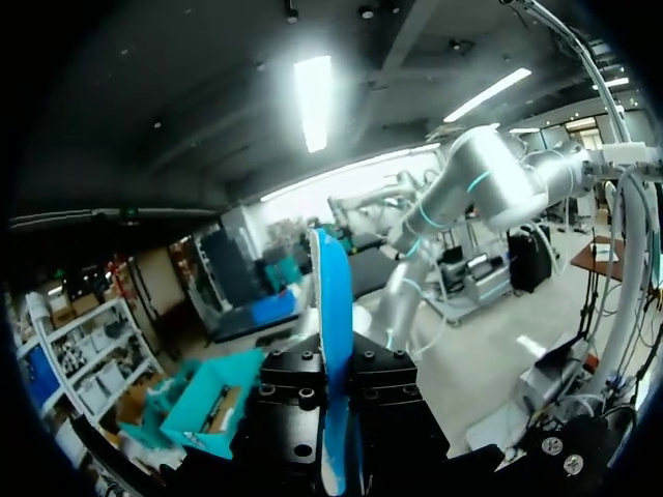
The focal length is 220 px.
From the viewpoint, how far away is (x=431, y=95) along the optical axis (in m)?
2.919

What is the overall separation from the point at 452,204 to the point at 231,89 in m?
2.615

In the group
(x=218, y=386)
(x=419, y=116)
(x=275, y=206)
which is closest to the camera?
(x=218, y=386)

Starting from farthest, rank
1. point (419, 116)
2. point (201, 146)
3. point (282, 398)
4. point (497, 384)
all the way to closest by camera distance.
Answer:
point (419, 116)
point (201, 146)
point (497, 384)
point (282, 398)

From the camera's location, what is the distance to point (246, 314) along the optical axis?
1.693m

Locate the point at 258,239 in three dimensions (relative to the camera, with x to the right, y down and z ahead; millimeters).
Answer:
(-1839, -340, 4882)

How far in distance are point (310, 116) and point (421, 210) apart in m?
2.046

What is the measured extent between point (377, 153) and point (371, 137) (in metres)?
0.428

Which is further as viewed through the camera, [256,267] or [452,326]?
[256,267]

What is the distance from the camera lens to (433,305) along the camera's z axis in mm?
1998

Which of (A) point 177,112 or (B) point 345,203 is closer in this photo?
(B) point 345,203

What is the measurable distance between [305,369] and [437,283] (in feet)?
8.608

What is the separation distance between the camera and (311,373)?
0.074m

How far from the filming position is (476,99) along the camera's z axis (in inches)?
87.89

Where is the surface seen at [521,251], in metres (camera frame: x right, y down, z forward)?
(1.666, -0.029, 1.464)

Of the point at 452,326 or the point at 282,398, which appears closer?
the point at 282,398

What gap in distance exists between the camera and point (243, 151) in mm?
3359

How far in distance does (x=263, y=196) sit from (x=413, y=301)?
4943mm

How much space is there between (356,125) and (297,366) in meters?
4.314

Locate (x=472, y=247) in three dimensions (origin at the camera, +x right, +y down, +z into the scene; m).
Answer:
(1.290, -0.060, 1.804)

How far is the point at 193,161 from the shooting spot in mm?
2832

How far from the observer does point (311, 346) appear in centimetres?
9.6

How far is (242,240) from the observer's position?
184.3 cm
